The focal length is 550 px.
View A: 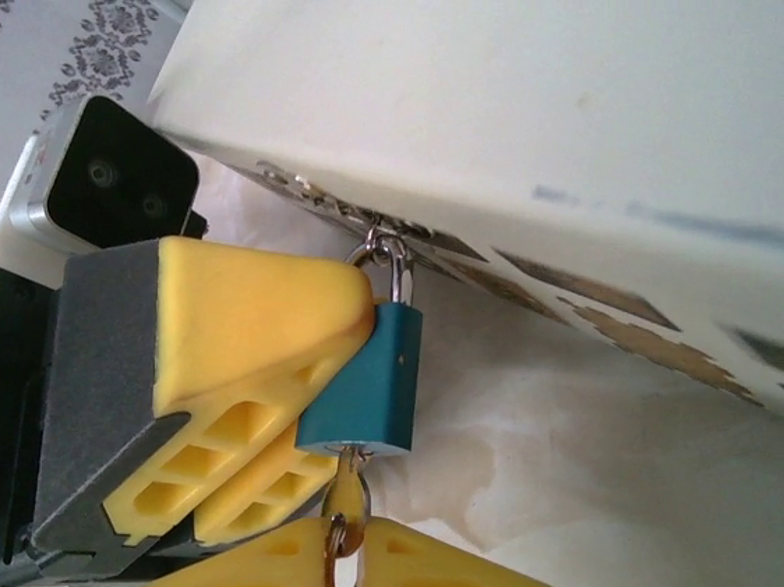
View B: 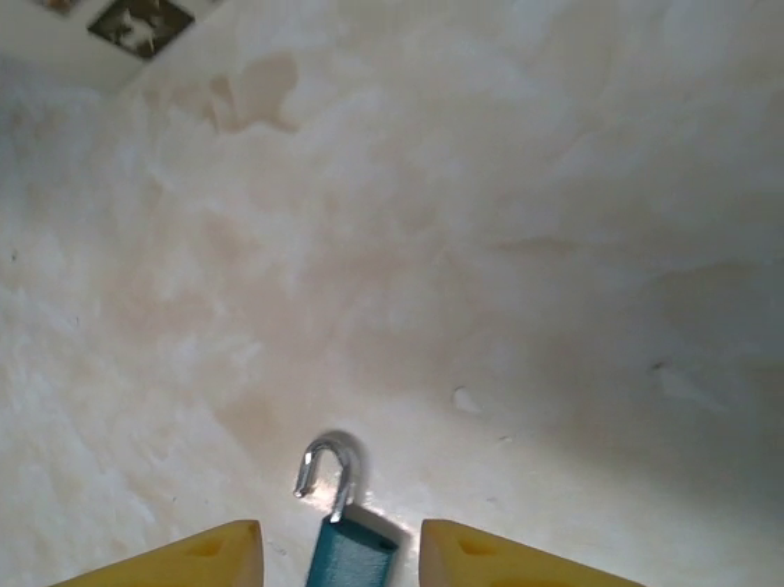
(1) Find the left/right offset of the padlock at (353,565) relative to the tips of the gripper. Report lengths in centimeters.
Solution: right: 0.4 centimeters
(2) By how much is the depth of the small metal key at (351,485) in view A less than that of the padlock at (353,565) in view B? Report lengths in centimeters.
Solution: 6.5 centimeters
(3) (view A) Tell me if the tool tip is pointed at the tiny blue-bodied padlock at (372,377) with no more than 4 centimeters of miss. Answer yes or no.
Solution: yes
